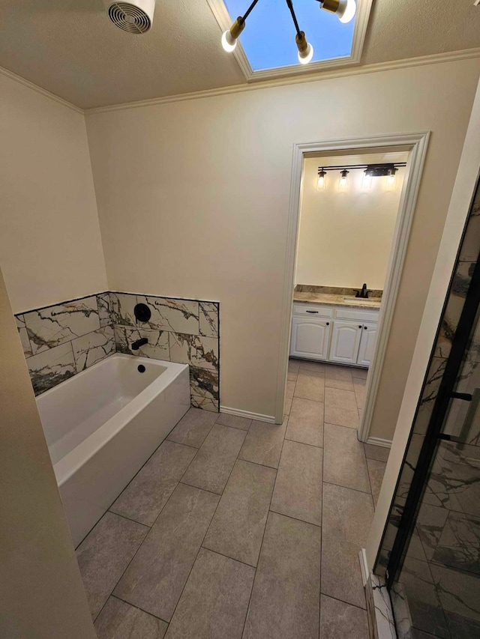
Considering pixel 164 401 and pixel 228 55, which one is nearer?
pixel 228 55

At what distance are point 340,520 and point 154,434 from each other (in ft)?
4.55

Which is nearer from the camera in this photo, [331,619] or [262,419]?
[331,619]

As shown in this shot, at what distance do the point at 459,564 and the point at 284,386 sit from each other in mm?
1431

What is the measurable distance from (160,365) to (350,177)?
10.3 feet

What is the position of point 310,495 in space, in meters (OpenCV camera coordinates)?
(0.47, 1.17, 1.66)

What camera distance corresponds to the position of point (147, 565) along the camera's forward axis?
4.23ft

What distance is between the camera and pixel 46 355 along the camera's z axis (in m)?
1.96

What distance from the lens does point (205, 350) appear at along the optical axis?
2316 millimetres

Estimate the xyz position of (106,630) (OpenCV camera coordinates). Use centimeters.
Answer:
(-57, 134, 107)

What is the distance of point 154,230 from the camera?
213 centimetres

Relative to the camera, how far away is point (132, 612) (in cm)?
113

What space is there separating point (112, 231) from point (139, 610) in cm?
251

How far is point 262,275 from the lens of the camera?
1.97 m

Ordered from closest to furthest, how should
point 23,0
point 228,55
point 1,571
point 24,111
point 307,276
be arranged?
point 1,571 → point 23,0 → point 228,55 → point 24,111 → point 307,276

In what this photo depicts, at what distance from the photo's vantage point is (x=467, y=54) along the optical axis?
1.32 metres

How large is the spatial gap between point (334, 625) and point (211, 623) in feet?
1.79

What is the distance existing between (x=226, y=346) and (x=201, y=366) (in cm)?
34

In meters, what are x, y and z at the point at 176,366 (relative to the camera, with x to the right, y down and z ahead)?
(-0.60, 0.45, 2.36)

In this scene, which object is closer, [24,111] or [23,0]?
[23,0]

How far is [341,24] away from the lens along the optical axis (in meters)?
1.21

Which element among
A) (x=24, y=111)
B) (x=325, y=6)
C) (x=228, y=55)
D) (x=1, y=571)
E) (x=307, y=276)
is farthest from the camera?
(x=307, y=276)

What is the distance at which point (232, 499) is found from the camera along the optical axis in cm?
163
